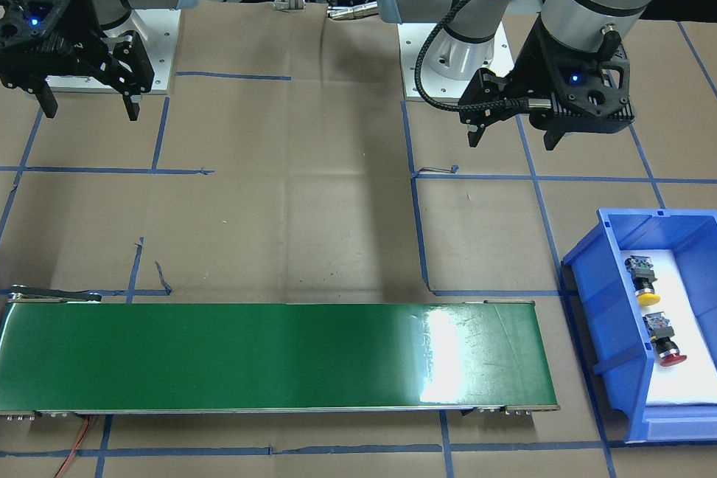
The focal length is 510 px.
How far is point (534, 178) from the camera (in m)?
0.993
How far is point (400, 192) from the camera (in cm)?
96.4
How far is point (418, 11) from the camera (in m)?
0.951
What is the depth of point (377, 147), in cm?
101.9
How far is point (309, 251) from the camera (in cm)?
89.5
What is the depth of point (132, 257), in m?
0.873
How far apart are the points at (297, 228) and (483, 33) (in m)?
0.533
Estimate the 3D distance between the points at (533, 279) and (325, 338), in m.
0.397
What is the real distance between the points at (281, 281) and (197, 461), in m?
0.294
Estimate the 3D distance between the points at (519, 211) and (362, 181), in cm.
29.6
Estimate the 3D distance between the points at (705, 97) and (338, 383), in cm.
104.6
